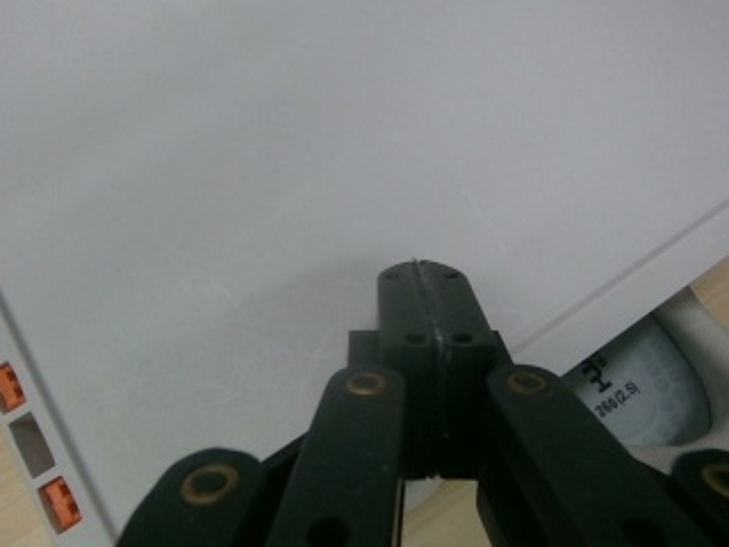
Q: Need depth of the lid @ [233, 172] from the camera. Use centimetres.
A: 12.2 centimetres
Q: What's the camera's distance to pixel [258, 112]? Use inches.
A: 5.0 inches
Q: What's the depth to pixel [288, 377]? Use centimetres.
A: 10.9 centimetres
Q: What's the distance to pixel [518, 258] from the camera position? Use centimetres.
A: 11.7 centimetres
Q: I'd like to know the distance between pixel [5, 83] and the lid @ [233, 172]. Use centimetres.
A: 6.4 centimetres
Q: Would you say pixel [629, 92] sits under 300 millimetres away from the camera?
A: yes
